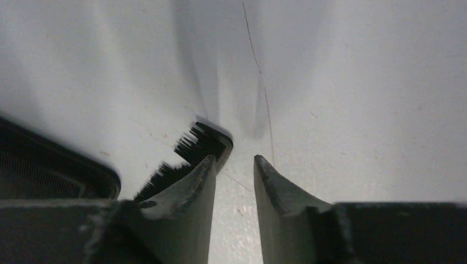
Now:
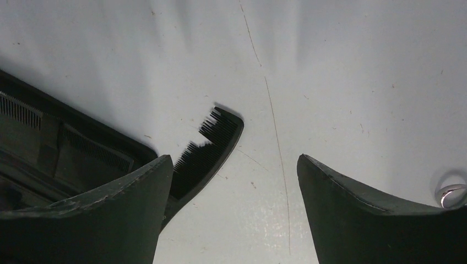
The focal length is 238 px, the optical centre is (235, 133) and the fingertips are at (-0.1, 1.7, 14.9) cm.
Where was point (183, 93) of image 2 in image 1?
[154, 102]
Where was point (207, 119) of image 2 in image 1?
[186, 136]
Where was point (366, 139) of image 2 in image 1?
[379, 167]
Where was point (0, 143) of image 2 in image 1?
out of view
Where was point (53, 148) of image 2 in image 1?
out of view
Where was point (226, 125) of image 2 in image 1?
[210, 145]
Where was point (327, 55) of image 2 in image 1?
[347, 65]
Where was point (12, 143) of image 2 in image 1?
out of view
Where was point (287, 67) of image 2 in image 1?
[294, 77]
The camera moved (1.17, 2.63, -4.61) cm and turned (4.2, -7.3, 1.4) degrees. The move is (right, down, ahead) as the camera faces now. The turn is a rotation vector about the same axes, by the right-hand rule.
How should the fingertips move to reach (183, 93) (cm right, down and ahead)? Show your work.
In image 1: (154, 102)
Lens distortion: small
With the camera's turn undone = (154, 102) rotated by (-4.2, 7.3, -1.4) degrees = (187, 122)
Shift in y = 122 - 93 = 29 px
Pixels from centre = 122 - 133 = -11 px
Depth = (focal length * move down - pixels from centre * move ahead) / shift = (238 * 2.63 - (-11) * (-4.61)) / 29 = (625.94 - 50.71) / 29 = 575.23 / 29 = 19.8 cm
Right of the camera = (x - centre x) * depth / focal length = (183 - 235) * 19.8 / 238 = -4.3 cm
Down from the camera = (y - centre y) * depth / focal length = (93 - 133) * 19.8 / 238 = -3.3 cm
Offset = (right, down, depth) - fingertips = (-4.3, -3.3, 19.8) - (-0.1, 1.7, 14.9) = (-4.2, -5.0, 4.9) cm
Would closing now pinch that exact spot? no
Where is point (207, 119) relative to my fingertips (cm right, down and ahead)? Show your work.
In image 1: (186, 136)
Lens distortion: small
With the camera's turn undone = (186, 136) rotated by (-4.2, 7.3, -1.4) degrees = (217, 154)
Shift in y = 154 - 119 = 35 px
Pixels from centre = 154 - 133 = 21 px
Depth = (focal length * move down - pixels from centre * move ahead) / shift = (238 * 2.63 - 21 * (-4.61)) / 35 = (625.94 - (-96.81)) / 35 = 722.75 / 35 = 20.6 cm
Right of the camera = (x - centre x) * depth / focal length = (207 - 235) * 20.6 / 238 = -2.4 cm
Down from the camera = (y - centre y) * depth / focal length = (119 - 133) * 20.6 / 238 = -1.2 cm
Offset = (right, down, depth) - fingertips = (-2.4, -1.2, 20.6) - (-0.1, 1.7, 14.9) = (-2.3, -2.9, 5.7) cm
Would closing now pinch that exact spot? no
